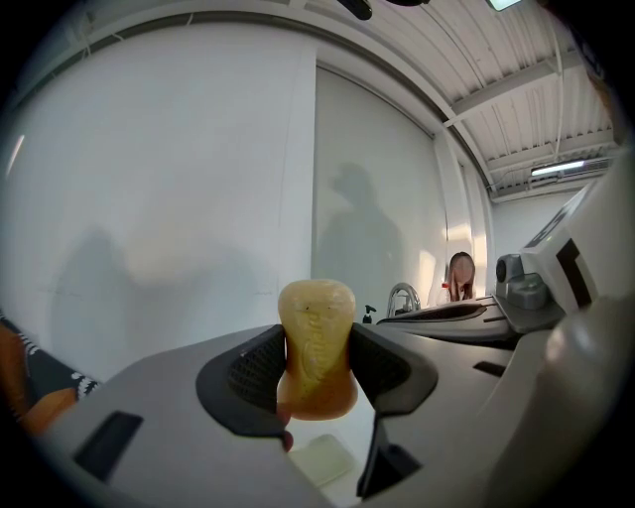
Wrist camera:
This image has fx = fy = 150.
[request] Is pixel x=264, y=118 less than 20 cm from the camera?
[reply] no
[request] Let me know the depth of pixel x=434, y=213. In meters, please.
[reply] Depth: 1.163 m.
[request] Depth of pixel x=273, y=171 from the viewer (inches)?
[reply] 16.6 in, roughly.
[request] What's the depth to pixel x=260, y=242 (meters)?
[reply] Somewhere near 0.406 m.
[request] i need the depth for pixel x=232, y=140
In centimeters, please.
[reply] Close to 36.9 cm.
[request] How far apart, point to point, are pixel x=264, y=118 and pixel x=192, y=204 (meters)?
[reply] I'd say 0.384 m.
